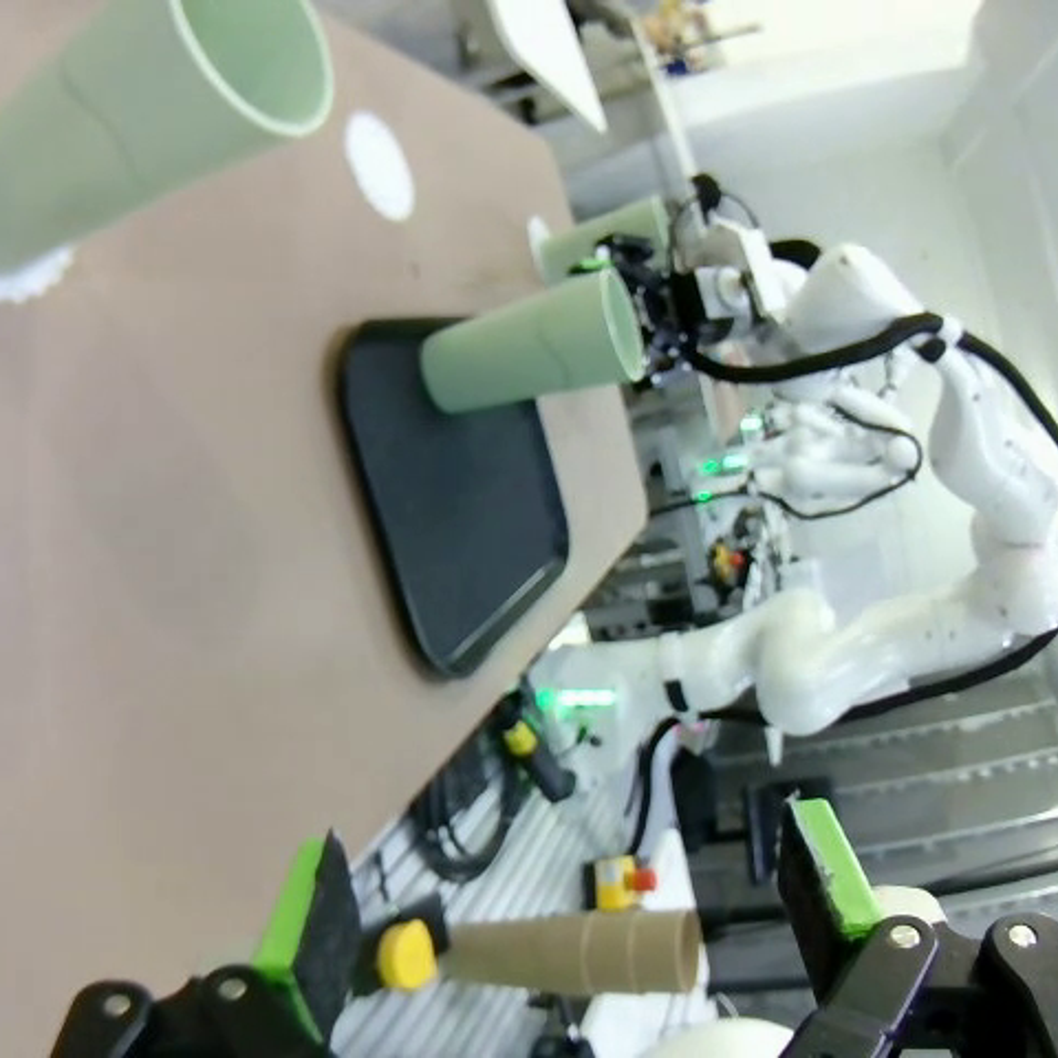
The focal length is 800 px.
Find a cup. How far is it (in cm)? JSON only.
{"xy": [569, 336], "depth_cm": 55.3}
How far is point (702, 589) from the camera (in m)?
2.384
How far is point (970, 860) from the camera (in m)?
3.415
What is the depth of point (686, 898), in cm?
129.5
